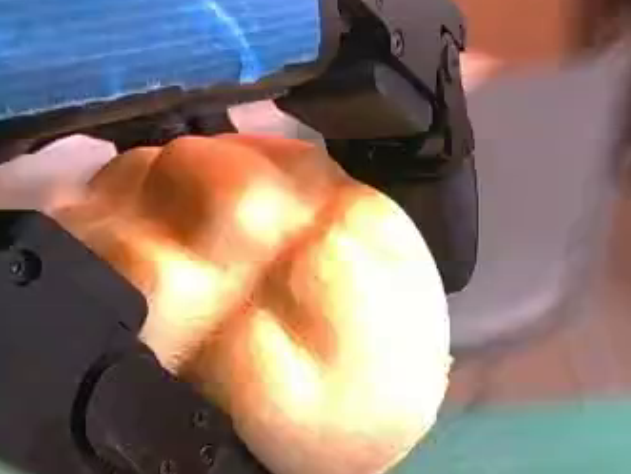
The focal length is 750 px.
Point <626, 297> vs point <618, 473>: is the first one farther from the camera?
Yes
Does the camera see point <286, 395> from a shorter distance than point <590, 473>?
Yes
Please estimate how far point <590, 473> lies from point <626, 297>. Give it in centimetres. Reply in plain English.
Point <590, 473> and point <626, 297> sit about 174.5cm from each other.
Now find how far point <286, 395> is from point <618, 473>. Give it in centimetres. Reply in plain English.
The estimated distance from point <286, 395> to point <618, 473> is 31.1cm.
